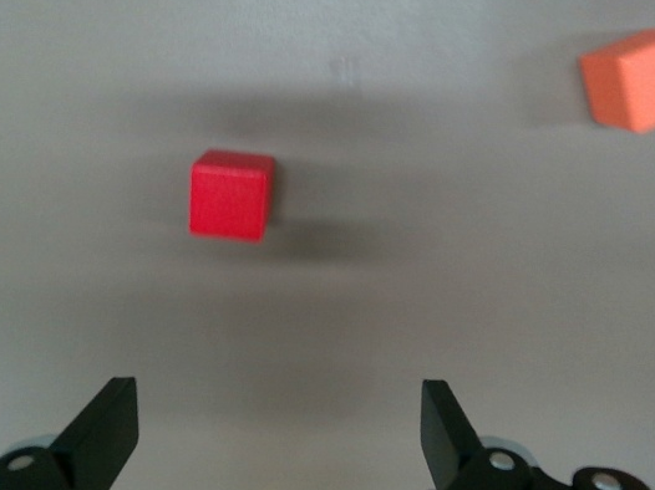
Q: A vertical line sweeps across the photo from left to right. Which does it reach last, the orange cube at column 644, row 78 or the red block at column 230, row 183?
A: the orange cube
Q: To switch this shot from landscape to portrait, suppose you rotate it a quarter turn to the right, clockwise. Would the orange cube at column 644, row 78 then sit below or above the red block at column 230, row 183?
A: below
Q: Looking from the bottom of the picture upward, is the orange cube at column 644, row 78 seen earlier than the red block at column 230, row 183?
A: no
